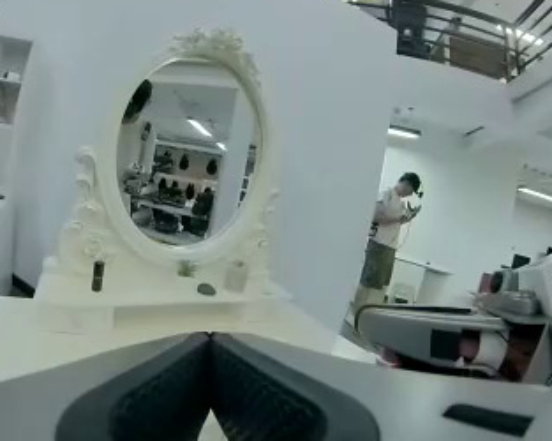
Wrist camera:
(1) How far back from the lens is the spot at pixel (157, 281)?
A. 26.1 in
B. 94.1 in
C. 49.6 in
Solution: A. 26.1 in
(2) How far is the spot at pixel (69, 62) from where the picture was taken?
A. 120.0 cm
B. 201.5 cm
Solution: A. 120.0 cm
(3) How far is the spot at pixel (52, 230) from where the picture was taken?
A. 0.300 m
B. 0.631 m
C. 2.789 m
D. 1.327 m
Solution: D. 1.327 m
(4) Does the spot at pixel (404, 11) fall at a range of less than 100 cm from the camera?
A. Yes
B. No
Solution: B. No
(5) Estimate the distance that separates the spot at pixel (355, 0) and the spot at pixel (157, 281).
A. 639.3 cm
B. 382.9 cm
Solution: B. 382.9 cm
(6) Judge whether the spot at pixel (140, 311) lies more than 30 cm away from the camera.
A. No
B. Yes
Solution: B. Yes
